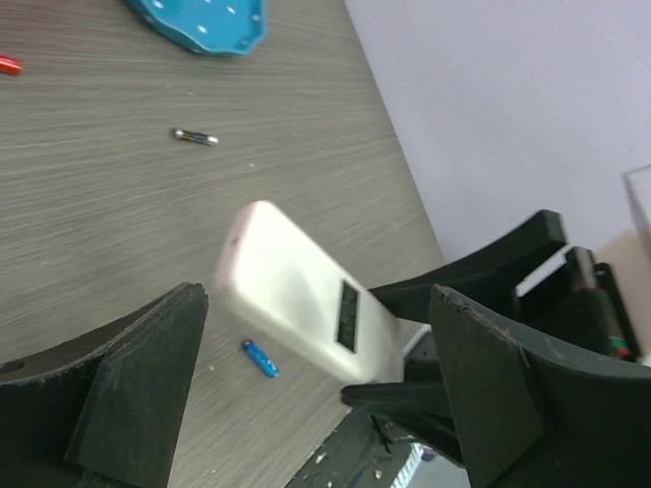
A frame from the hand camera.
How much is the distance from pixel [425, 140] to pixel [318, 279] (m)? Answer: 0.600
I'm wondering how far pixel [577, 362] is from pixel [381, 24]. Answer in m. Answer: 0.760
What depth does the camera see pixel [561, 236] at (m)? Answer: 0.187
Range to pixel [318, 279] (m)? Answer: 0.194
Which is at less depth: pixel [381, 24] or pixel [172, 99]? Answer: pixel [172, 99]
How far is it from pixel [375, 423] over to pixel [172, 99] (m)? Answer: 0.408
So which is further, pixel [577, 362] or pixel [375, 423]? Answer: pixel [375, 423]
